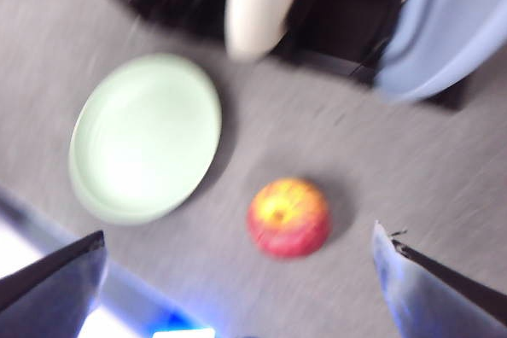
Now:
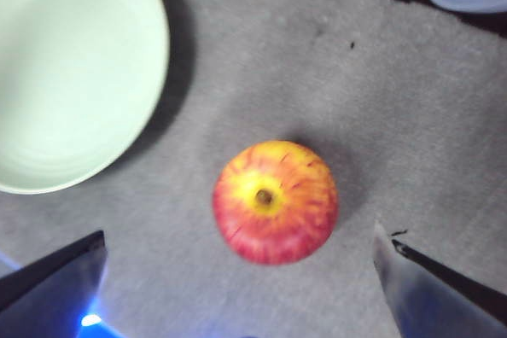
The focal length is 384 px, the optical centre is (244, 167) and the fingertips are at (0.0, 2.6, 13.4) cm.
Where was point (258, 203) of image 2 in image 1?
[276, 216]
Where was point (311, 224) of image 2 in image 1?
[308, 226]
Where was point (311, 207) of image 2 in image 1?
[309, 216]
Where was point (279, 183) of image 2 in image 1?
[288, 203]
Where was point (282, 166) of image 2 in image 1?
[290, 192]
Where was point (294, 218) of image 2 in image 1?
[298, 223]
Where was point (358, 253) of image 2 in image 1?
[351, 255]
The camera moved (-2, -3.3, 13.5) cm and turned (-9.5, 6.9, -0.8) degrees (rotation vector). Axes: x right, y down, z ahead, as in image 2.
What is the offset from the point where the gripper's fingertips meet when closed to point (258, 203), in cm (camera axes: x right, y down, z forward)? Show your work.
Match in image 1: (276, 216)
Lens distortion: small
Corrected for the turn = (276, 216) rotated by (9.5, -6.9, 0.8) degrees = (229, 152)
Parallax in y = 152 - 203 = -51 px
Pixels from centre = 152 - 167 = -15 px
Depth = (focal length × move down - pixels from centre × move ahead) / parallax = (384 × (-3.3) - (-15) × 13.5) / (-51) = (-1267.2 - (-202.5)) / (-51) = -1064.7 / (-51) = 20.9 cm
Right of the camera = (x - centre x) × depth / focal length = (258 - 244) × 20.9 / 384 = 0.8 cm
Down from the camera = (y - centre y) × depth / focal length = (203 - 167) × 20.9 / 384 = 2.0 cm
From the fingertips = (right, down, depth) - fingertips = (0.8, 2.0, 20.9) - (0.0, 2.6, 13.4) = (0.8, -0.6, 7.5) cm
Between the fingers? no
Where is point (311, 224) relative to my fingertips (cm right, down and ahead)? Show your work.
Match in image 1: (308, 226)
Lens distortion: small
Corrected for the turn = (308, 226) rotated by (9.5, -6.9, 0.8) degrees = (260, 162)
Parallax in y = 162 - 224 = -62 px
Pixels from centre = 162 - 167 = -5 px
Depth = (focal length × move down - pixels from centre × move ahead) / parallax = (384 × (-3.3) - (-5) × 13.5) / (-62) = (-1267.2 - (-67.5)) / (-62) = -1199.7 / (-62) = 19.4 cm
Right of the camera = (x - centre x) × depth / focal length = (311 - 244) × 19.4 / 384 = 3.4 cm
Down from the camera = (y - centre y) × depth / focal length = (224 - 167) × 19.4 / 384 = 2.9 cm
From the fingertips = (right, down, depth) - fingertips = (3.4, 2.9, 19.4) - (0.0, 2.6, 13.4) = (3.4, 0.3, 6.0) cm
Between the fingers? no
